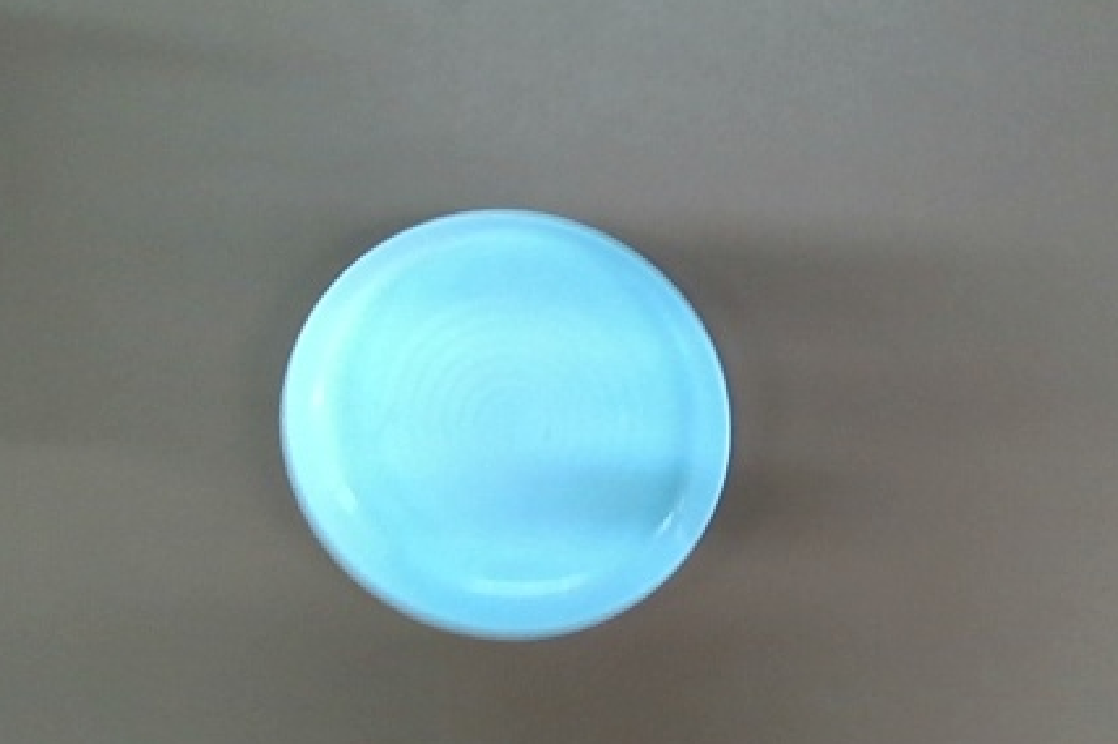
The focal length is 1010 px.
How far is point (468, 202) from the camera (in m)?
0.41
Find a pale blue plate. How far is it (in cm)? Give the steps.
Location: (510, 421)
Edges: (283, 425), (730, 425)
Span in the image = 730 - 283 = 447 px
Real span: about 18.8 cm
Depth = focal length * real span / span in the image = 1010 * 18.8 / 447 = 42.5 cm
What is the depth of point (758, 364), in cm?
43.2
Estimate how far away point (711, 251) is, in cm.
41.6
